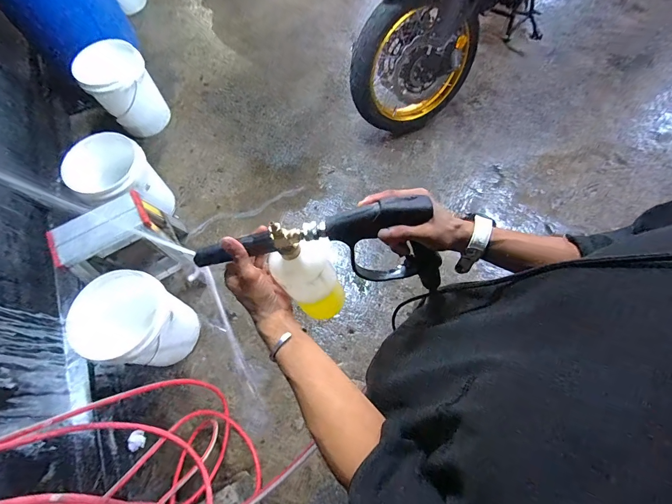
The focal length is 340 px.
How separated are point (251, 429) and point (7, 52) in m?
1.942

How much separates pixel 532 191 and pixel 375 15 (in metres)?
1.025

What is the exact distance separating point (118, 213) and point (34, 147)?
2.869ft

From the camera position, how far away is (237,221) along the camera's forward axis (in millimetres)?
1588

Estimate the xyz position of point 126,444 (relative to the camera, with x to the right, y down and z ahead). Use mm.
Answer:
(-756, 696, 1221)

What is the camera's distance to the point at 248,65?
2057mm

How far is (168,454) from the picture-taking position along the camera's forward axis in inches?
49.16

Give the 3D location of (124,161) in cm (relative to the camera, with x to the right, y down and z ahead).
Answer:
(-85.9, -36.9, 137.3)

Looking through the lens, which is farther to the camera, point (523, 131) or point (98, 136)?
point (523, 131)

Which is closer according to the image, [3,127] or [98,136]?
[98,136]

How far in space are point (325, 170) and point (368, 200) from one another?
1289mm

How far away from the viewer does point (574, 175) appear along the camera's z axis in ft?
5.201

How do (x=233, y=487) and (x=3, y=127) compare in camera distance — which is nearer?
(x=233, y=487)

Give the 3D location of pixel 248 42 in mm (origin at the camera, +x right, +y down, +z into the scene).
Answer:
(-545, -1298, 2097)

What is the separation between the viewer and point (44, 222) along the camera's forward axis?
59.01 inches

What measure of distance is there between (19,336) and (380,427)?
139.0 centimetres

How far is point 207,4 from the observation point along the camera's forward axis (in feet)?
7.428

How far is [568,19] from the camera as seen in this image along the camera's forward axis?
1979 millimetres

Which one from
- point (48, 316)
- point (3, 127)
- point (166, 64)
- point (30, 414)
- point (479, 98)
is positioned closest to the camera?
point (30, 414)

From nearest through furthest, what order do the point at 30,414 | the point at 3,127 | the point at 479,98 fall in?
1. the point at 30,414
2. the point at 3,127
3. the point at 479,98

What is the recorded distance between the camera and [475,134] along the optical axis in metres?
1.732

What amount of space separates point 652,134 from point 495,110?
28.88 inches

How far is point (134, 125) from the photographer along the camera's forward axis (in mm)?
1732
